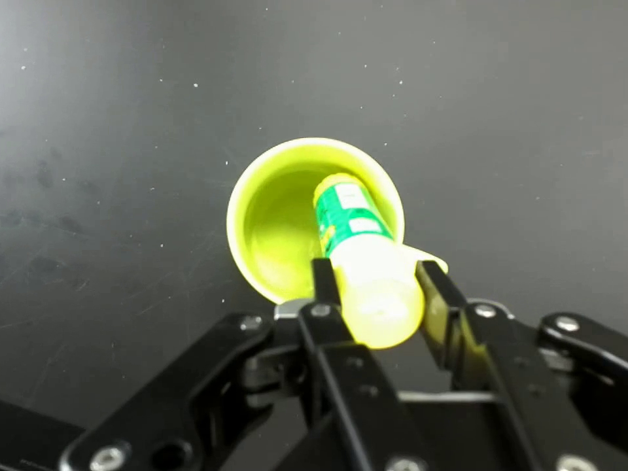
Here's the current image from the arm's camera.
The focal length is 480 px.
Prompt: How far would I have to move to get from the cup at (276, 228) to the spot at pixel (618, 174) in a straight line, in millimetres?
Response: ~242 mm

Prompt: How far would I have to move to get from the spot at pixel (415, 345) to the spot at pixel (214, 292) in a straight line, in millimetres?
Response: ~139 mm

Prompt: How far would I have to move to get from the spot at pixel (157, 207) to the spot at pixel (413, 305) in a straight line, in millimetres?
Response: ~218 mm

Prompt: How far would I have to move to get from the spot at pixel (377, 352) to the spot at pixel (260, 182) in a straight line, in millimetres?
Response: ~150 mm

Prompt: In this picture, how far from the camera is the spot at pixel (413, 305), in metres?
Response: ~0.159 m

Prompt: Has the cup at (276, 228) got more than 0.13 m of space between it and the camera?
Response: Yes

